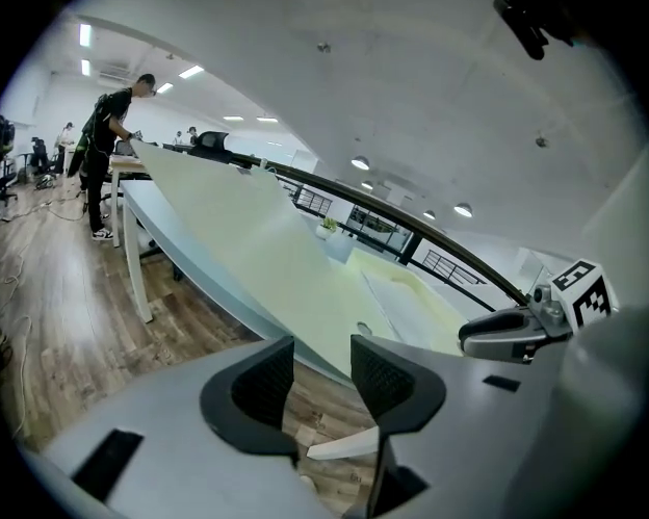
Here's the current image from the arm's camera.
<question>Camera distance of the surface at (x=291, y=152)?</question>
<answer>Roughly 5.15 m</answer>
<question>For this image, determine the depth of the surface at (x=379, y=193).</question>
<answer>Roughly 6.47 m</answer>
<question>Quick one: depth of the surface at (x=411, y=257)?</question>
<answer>Roughly 0.95 m</answer>
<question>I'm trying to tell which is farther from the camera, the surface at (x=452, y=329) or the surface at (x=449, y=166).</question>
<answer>The surface at (x=449, y=166)</answer>
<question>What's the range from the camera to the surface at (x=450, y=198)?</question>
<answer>Roughly 4.24 m</answer>
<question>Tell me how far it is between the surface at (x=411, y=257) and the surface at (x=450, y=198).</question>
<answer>Roughly 5.35 m</answer>
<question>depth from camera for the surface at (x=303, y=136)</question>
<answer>Roughly 3.42 m</answer>
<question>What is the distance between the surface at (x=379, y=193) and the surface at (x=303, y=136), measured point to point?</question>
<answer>Roughly 4.27 m</answer>
